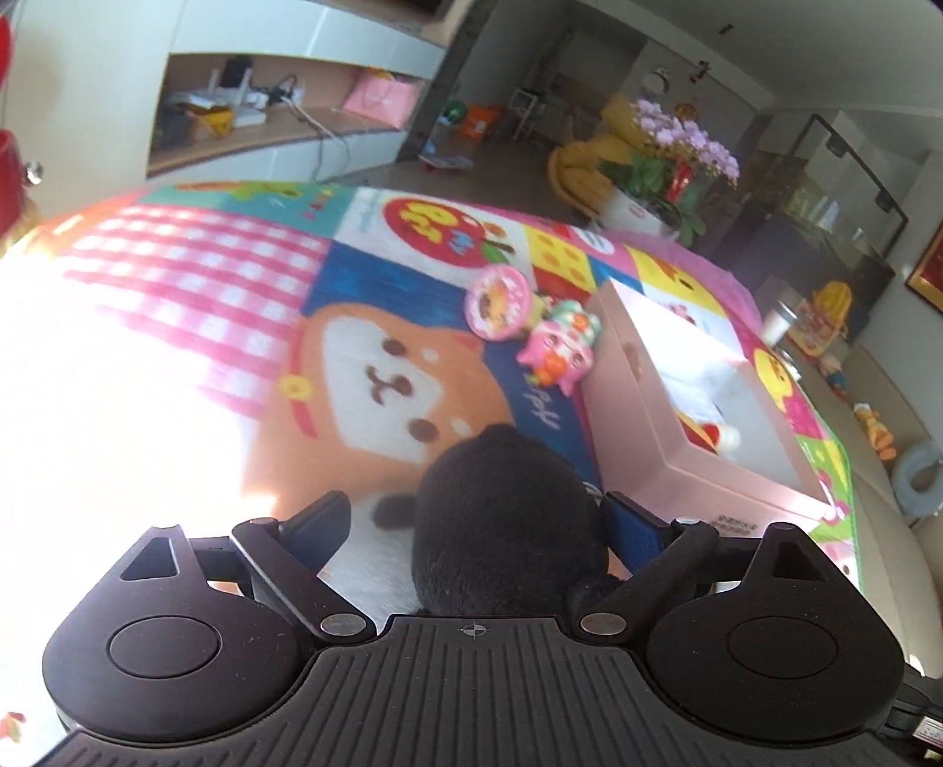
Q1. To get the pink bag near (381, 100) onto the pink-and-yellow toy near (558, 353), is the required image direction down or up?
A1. down

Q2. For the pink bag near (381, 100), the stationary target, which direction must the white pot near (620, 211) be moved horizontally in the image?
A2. left

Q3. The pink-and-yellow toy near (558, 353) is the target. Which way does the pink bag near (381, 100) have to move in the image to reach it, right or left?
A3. right

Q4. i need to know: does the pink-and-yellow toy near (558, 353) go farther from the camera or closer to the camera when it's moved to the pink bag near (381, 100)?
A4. farther

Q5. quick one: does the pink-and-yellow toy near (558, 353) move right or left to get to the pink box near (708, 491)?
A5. right

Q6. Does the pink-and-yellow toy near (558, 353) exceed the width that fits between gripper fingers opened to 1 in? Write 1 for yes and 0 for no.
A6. 1

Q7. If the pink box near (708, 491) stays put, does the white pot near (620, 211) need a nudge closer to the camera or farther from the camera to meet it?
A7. closer

